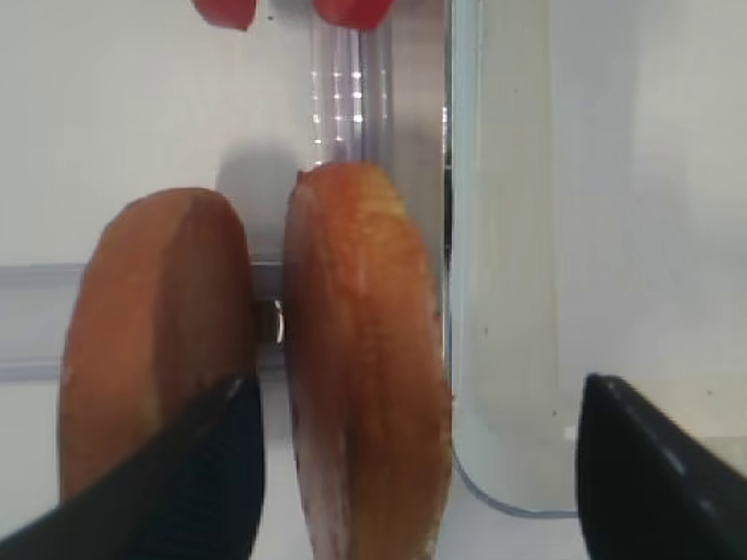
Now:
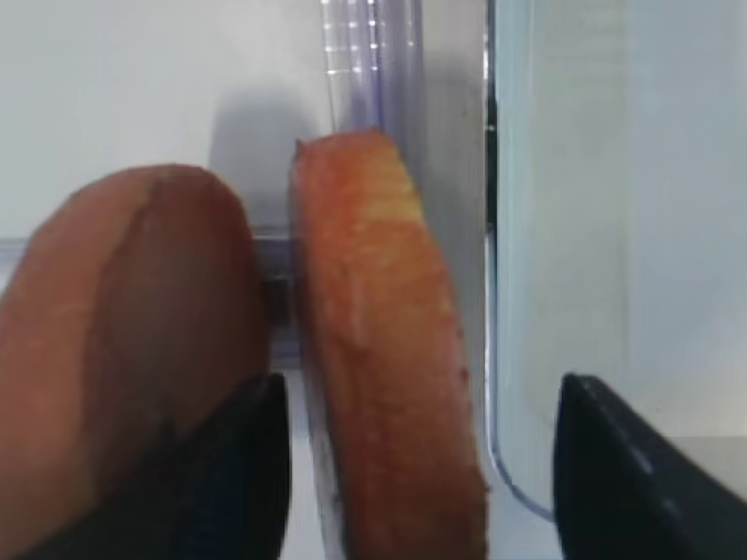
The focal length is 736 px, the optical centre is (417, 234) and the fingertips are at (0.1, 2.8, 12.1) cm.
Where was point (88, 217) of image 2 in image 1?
[146, 217]
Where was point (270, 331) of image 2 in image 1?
[257, 345]
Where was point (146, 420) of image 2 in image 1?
[188, 375]
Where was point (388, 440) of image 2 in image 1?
[382, 360]
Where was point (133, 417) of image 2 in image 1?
[179, 371]
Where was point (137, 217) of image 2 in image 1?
[184, 220]
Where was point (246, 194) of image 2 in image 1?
[246, 225]
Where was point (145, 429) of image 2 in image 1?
[187, 382]
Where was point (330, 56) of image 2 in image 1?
[318, 117]
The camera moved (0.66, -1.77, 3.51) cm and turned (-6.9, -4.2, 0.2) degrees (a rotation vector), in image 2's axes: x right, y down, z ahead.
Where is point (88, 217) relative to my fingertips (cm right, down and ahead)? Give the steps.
Match in image 1: (146, 217)
Lens distortion: small
With the camera's turn undone = (146, 217) rotated by (6.9, 4.2, -0.2) degrees = (203, 130)
Shift in x = 203 - 88 = 115 px
Pixels from centre = 203 - 417 = -214 px
Depth = (focal length * move right - pixels from centre * move ahead) / shift = (736 * 0.66 - (-214) * 3.51) / 115 = (485.76 - (-751.14)) / 115 = 1236.9 / 115 = 10.8 cm
Right of the camera = (x - centre x) * depth / focal length = (88 - 417) * 10.8 / 736 = -4.8 cm
Down from the camera = (y - centre y) * depth / focal length = (217 - 234) * 10.8 / 736 = -0.2 cm
Offset = (right, down, depth) - fingertips = (-4.8, -0.2, 10.8) - (0.1, 2.8, 12.1) = (-4.9, -3.0, -1.3) cm
Between the fingers? no
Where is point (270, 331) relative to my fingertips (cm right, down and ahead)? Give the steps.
Match in image 1: (257, 345)
Lens distortion: small
With the camera's turn undone = (257, 345) rotated by (6.9, 4.2, -0.2) degrees = (314, 255)
Shift in y = 255 - 331 = -76 px
Pixels from centre = 255 - 234 = 21 px
Depth = (focal length * move down - pixels from centre * move ahead) / shift = (736 * (-1.77) - 21 * 3.51) / (-76) = (-1302.72 - 73.71) / (-76) = -1376.43 / (-76) = 18.1 cm
Right of the camera = (x - centre x) * depth / focal length = (270 - 417) * 18.1 / 736 = -3.6 cm
Down from the camera = (y - centre y) * depth / focal length = (331 - 234) * 18.1 / 736 = 2.4 cm
Offset = (right, down, depth) - fingertips = (-3.6, 2.4, 18.1) - (0.1, 2.8, 12.1) = (-3.7, -0.4, 6.0) cm
Between the fingers? no
